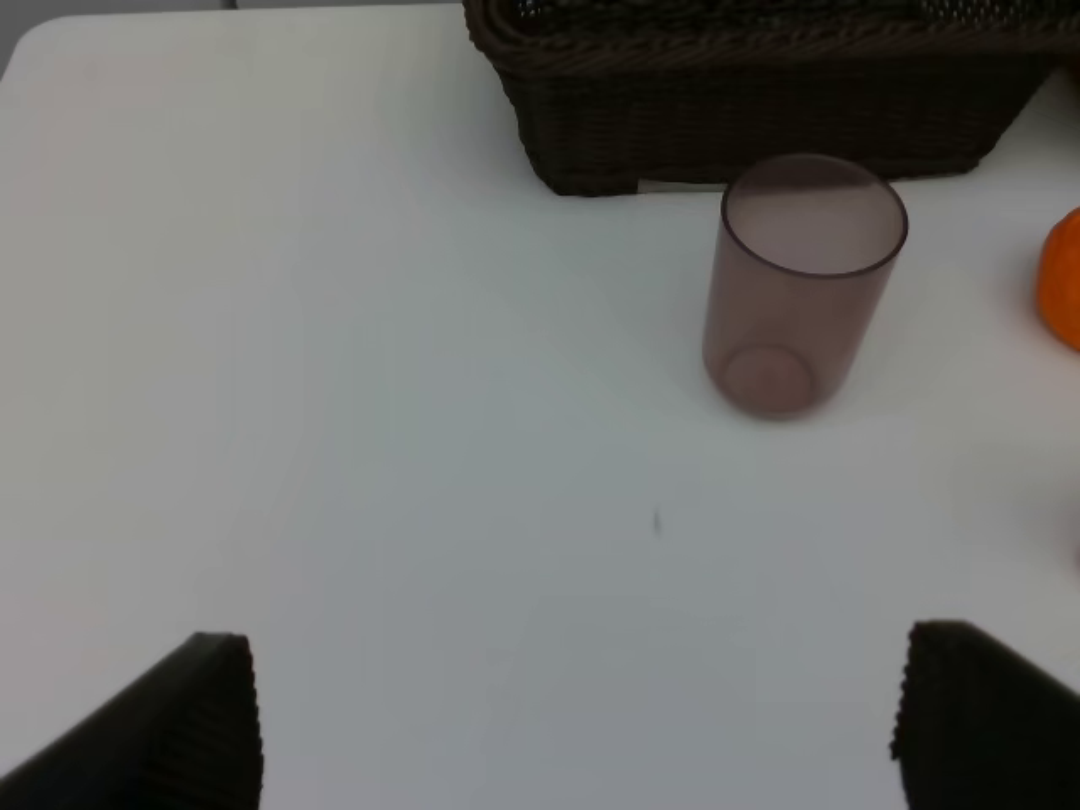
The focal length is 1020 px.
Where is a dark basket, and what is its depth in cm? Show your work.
Pixel: (760, 102)
Opposite edges: (508, 98), (1030, 98)
Size in pixels = 1030 − 508 = 522 px
True size ≈ 24.5 cm
Depth = focal length × true size ÷ size in pixels = 1020 × 24.5 ÷ 522 = 47.9 cm
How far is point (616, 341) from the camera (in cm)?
48.2
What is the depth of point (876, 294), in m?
0.392
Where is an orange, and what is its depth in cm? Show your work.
Pixel: (1063, 279)
Opposite edges: (1057, 223), (1057, 338)
Size in pixels = 338 − 223 = 115 px
True size ≈ 5.3 cm
Depth = focal length × true size ÷ size in pixels = 1020 × 5.3 ÷ 115 = 47.0 cm
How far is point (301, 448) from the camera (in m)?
0.446
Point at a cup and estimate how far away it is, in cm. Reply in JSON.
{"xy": [802, 284], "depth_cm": 37.4}
